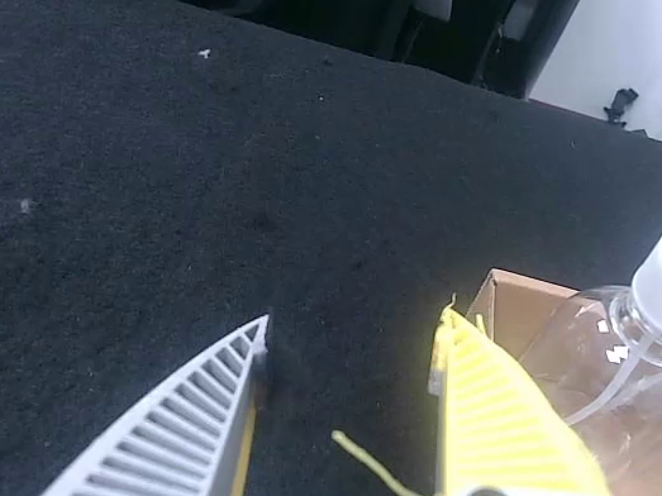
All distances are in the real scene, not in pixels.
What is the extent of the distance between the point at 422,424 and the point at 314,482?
0.05 m

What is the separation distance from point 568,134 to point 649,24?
105.3cm

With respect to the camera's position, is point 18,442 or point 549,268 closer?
point 18,442

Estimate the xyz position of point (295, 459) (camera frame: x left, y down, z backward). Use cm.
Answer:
(1.3, 7.6, -20.6)

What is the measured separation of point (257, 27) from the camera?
0.40 m

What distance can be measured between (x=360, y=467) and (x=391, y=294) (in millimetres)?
83

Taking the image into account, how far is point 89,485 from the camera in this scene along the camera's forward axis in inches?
3.11

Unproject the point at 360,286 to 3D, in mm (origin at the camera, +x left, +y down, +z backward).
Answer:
(-13, 18, -265)

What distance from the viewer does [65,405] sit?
20.2 cm

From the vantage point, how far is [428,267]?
28.2cm

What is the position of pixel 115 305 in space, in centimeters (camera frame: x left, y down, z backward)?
(8.6, 2.3, -23.2)

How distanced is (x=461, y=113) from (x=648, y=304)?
259 millimetres

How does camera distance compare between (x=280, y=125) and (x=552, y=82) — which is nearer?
(x=280, y=125)

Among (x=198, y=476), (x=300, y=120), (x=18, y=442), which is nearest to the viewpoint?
(x=198, y=476)

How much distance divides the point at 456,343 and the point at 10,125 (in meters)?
0.26

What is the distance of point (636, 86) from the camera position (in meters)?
1.28

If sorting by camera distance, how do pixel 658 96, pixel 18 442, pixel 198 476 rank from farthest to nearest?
pixel 658 96 > pixel 18 442 > pixel 198 476

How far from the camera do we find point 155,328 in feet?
0.75

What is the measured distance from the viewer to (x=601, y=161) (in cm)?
37.2

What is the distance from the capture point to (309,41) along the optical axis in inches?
15.58

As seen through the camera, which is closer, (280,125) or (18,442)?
(18,442)

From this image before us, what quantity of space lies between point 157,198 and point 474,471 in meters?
0.22

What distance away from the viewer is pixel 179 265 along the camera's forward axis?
25.1cm
